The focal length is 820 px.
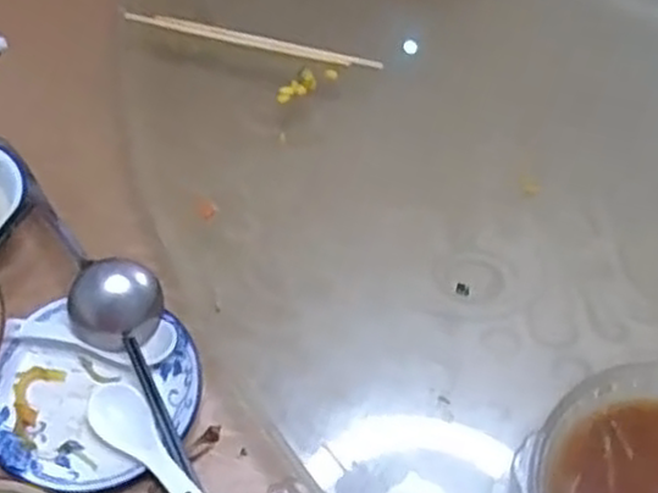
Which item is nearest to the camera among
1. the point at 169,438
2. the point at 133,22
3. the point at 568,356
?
the point at 169,438

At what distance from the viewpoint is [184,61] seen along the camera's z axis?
0.791m

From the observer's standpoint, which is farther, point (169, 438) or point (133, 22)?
point (133, 22)

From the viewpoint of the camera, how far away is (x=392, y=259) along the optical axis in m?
0.674

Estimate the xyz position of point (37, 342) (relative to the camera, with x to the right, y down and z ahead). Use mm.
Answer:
(-223, 73, 636)

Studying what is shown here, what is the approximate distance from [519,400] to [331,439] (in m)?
0.146

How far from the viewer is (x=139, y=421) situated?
0.596 meters

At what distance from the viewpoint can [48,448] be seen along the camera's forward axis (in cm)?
59.8

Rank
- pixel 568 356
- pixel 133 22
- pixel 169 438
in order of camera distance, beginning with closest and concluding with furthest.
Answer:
pixel 169 438
pixel 568 356
pixel 133 22

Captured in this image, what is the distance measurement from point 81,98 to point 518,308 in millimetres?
447

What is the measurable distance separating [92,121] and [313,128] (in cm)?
21.0

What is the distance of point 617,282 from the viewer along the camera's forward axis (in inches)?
27.56

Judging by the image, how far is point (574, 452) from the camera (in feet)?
1.856

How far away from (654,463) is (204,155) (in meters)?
0.440

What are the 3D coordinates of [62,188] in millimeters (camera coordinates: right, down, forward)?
(-228, -50, 709)

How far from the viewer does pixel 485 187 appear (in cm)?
70.7

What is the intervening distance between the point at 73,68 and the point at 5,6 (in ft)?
0.364

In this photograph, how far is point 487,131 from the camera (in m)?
0.736

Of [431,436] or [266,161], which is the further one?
[266,161]

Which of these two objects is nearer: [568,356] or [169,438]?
[169,438]

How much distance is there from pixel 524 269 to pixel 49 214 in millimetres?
400

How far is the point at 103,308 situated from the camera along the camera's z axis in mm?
623

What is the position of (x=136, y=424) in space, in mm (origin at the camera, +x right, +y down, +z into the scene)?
(-138, 127, 595)
